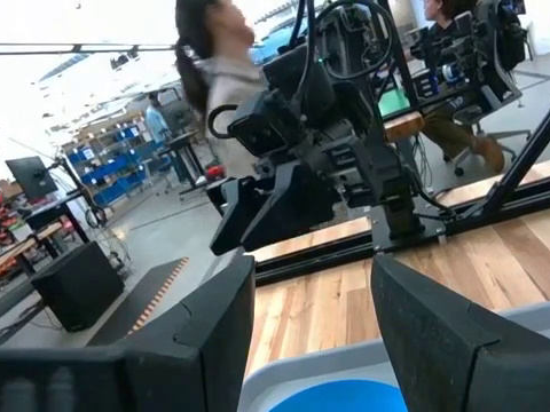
Can you tell how far the plate at [316, 395] is from the camera in metres? A rough figure will do. 0.44
depth of the spot at pixel [298, 199]
In metres, please. A rough figure will do. 0.31
From the camera, how far is the spot at pixel [359, 104] in metres? A rough figure will do. 0.42
How far away from the viewer does the spot at pixel [474, 143] sit in metres? A rough figure will do. 2.70
Depth to the spot at pixel [187, 166], please. In metres, please. A rough figure will do. 5.78
Tell me how far it is between the plate at [316, 395] and the spot at pixel [187, 166]. In metres, please. A rough figure will do. 5.58
Seen from the camera, which is farther off, the spot at pixel [159, 23] or the spot at pixel [277, 107]? spot at pixel [159, 23]
